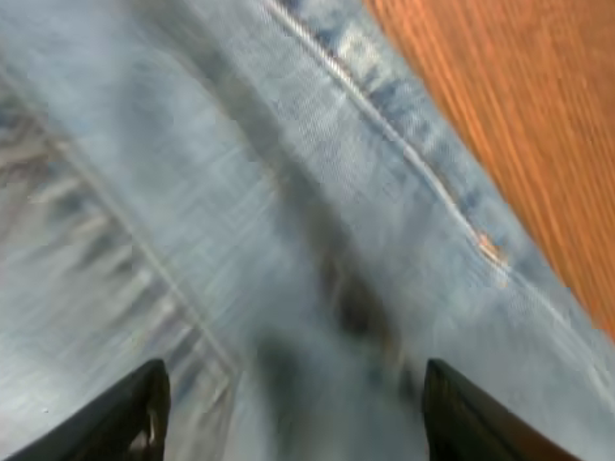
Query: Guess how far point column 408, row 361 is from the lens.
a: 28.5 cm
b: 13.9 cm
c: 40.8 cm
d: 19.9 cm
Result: b
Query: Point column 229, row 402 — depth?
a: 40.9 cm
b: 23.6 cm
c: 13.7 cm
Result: c
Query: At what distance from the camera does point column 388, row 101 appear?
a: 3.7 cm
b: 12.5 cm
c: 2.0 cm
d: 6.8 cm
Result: b
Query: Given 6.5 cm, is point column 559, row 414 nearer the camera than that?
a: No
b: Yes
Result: a
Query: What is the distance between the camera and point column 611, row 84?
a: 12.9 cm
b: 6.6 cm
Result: a
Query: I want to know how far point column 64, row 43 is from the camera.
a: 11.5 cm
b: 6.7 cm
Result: a
